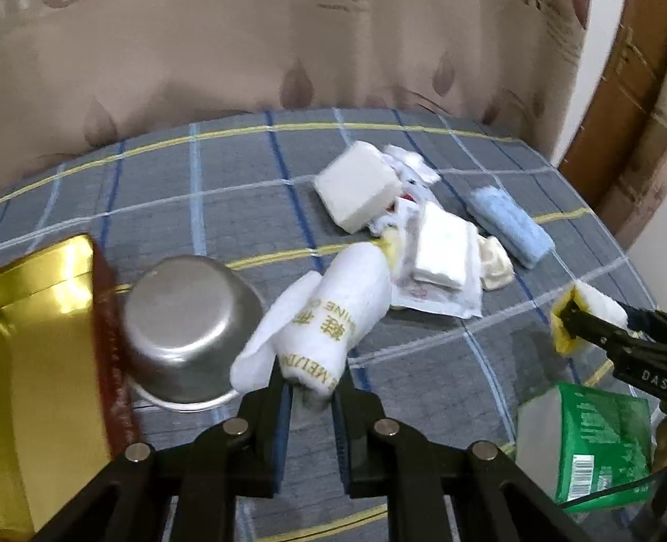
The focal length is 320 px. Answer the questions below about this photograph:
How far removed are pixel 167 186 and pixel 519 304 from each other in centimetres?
40.5

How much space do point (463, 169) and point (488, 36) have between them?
28.4 centimetres

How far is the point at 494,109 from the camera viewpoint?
56.2cm

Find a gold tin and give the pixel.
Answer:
[22, 388]

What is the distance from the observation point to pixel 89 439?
0.158 metres

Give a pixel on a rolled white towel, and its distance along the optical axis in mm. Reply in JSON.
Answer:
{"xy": [330, 319], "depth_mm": 108}

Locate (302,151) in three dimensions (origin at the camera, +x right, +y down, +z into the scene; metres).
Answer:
(-0.038, -0.154, 0.394)

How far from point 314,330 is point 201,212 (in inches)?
9.99

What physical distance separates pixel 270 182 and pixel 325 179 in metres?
0.068

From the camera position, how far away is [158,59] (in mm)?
296

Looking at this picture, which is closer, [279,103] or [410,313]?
[410,313]

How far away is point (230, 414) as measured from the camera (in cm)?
19.3

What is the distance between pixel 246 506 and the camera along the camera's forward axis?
0.156 metres

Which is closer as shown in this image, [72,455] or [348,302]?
[348,302]

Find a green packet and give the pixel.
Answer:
(586, 445)

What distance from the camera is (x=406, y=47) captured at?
0.411 metres

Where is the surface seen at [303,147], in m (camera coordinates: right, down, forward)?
(-0.037, -0.163, 0.399)

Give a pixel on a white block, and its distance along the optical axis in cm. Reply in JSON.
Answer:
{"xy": [356, 187], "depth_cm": 29.7}

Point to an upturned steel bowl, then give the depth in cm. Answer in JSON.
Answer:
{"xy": [190, 330], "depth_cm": 18.6}

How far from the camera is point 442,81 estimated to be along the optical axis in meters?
0.483

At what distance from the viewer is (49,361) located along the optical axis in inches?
7.18

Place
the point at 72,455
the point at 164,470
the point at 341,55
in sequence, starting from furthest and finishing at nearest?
the point at 341,55 > the point at 72,455 > the point at 164,470
